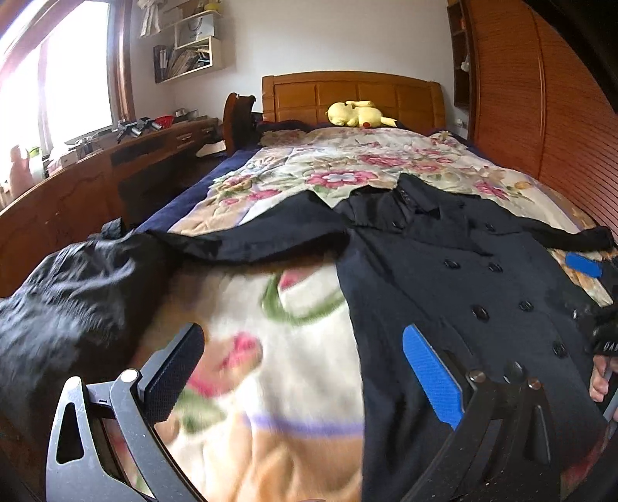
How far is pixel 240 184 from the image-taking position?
64.5cm

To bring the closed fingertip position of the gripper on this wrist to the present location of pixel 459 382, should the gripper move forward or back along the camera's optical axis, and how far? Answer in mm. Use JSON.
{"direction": "back", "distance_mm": 70}

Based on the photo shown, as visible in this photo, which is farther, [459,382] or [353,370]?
[353,370]

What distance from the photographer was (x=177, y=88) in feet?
4.672

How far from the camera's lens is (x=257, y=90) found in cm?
148.0

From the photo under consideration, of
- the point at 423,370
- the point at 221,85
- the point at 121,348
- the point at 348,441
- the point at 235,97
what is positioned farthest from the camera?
the point at 221,85

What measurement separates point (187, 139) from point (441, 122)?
1810 millimetres

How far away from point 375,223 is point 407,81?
5.570ft

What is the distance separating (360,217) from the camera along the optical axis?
38.2 centimetres

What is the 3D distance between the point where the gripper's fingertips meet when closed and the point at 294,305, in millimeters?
136

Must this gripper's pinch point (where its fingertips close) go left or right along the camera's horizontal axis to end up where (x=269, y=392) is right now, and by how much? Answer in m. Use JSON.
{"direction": "left", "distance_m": 0.026}

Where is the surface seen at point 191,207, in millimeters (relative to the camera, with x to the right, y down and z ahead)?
(-270, -131, 532)

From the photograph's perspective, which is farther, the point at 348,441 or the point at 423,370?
the point at 348,441

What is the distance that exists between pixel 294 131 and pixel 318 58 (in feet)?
2.360

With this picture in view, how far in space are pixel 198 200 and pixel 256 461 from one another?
0.590 meters

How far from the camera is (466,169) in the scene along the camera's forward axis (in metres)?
0.724

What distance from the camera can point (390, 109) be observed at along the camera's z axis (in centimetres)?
138.6

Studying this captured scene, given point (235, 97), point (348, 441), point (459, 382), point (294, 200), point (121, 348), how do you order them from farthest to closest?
point (235, 97) > point (294, 200) > point (121, 348) > point (348, 441) > point (459, 382)

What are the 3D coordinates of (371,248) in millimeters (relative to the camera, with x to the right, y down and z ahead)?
(92, -17, 308)

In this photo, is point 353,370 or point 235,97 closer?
point 353,370

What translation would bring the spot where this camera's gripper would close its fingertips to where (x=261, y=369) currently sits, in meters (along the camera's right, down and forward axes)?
(-0.036, 0.062, 0.066)

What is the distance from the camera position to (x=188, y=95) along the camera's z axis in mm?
1476

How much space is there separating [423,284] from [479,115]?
1.602m

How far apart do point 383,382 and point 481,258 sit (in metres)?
0.277

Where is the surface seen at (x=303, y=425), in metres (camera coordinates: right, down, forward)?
(0.001, 0.124, 0.149)

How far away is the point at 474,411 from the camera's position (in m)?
0.046

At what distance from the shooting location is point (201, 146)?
141.8 centimetres
